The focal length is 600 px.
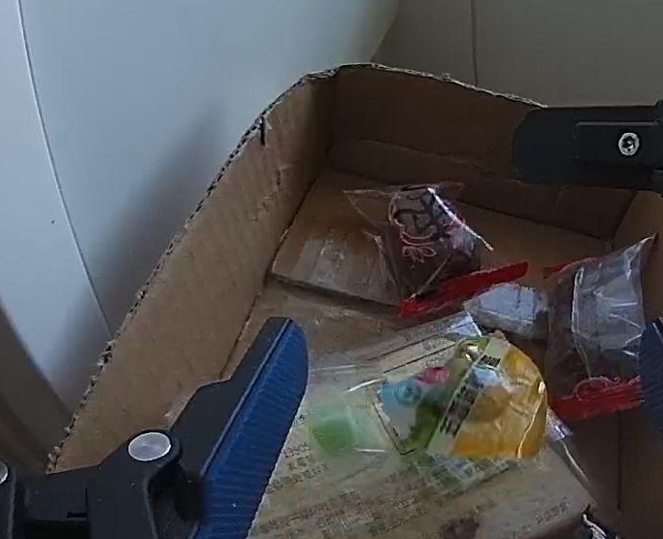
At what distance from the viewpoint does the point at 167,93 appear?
0.691 feet

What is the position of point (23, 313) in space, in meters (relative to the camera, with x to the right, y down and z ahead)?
(-0.083, 0.014, 0.145)

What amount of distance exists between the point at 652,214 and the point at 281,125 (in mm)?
164

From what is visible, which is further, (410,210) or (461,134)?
(461,134)

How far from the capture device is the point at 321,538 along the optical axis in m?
0.15

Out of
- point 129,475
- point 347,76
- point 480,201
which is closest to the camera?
point 129,475

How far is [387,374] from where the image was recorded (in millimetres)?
176

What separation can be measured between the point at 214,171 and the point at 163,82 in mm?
76

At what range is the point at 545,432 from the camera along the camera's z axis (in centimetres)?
15.3

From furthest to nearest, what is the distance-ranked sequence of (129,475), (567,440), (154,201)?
(154,201)
(567,440)
(129,475)

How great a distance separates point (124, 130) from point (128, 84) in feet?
0.05

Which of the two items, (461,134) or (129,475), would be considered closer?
(129,475)

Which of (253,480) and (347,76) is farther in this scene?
(347,76)

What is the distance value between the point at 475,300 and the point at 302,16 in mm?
218

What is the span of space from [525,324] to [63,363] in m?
0.17

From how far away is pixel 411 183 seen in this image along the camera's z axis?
292 mm

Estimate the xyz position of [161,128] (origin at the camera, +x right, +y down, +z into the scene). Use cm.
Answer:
(-6.5, -5.0, 21.5)

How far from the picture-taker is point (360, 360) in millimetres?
177

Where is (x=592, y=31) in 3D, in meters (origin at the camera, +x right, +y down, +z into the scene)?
(0.302, -0.279, 0.616)

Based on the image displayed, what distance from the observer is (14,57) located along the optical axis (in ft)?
0.38

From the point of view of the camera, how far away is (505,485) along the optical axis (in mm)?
162

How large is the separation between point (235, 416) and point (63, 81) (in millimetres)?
106

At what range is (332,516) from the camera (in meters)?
0.15
